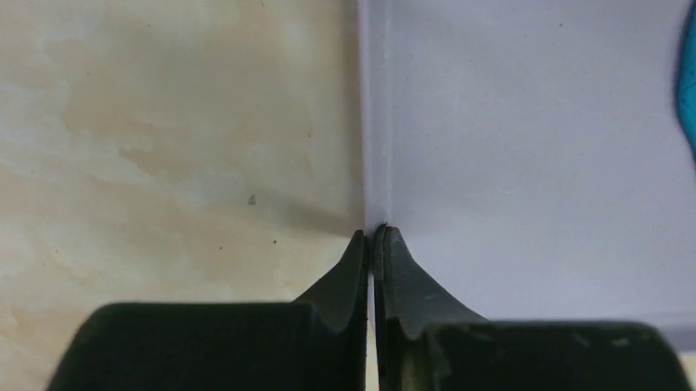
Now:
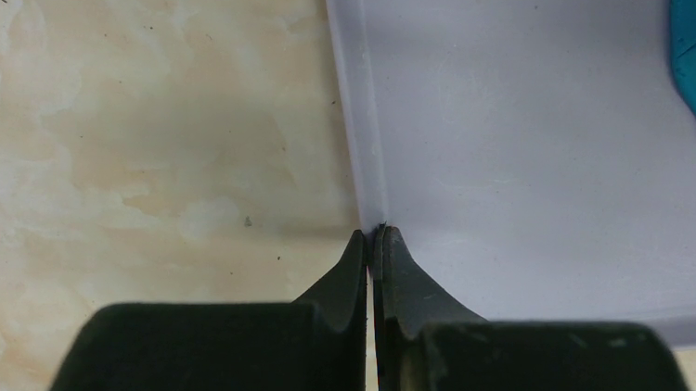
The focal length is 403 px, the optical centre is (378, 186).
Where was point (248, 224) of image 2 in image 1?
[252, 203]
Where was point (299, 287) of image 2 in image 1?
[289, 276]
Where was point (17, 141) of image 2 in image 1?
[7, 60]
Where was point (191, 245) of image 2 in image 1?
[184, 213]
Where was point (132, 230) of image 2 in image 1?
[121, 184]
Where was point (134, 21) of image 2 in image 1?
out of view
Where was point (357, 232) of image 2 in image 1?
[359, 232]
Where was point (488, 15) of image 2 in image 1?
[543, 52]
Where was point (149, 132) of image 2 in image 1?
[168, 86]
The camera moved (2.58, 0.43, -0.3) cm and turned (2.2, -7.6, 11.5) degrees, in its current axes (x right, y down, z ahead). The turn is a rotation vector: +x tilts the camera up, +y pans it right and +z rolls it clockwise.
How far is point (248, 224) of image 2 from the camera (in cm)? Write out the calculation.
In image 1: (252, 203)
Lens distortion: small
Corrected for the turn = (252, 203) rotated by (-2.2, 7.6, -11.5) degrees = (315, 237)
Shift in x = 315 - 248 = 67 px
Pixels from centre = 315 - 378 = -63 px
Depth = (focal length * move right - pixels from centre * move ahead) / shift = (403 * 2.58 - (-63) * (-0.3)) / 67 = (1039.74 - 18.9) / 67 = 1020.84 / 67 = 15.2 cm
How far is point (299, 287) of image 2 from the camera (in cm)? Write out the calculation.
In image 1: (289, 276)
Lens distortion: small
Corrected for the turn = (289, 276) rotated by (-2.2, 7.6, -11.5) degrees = (364, 301)
Shift in x = 364 - 299 = 65 px
Pixels from centre = 364 - 378 = -14 px
Depth = (focal length * move right - pixels from centre * move ahead) / shift = (403 * 2.58 - (-14) * (-0.3)) / 65 = (1039.74 - 4.2) / 65 = 1035.54 / 65 = 15.9 cm
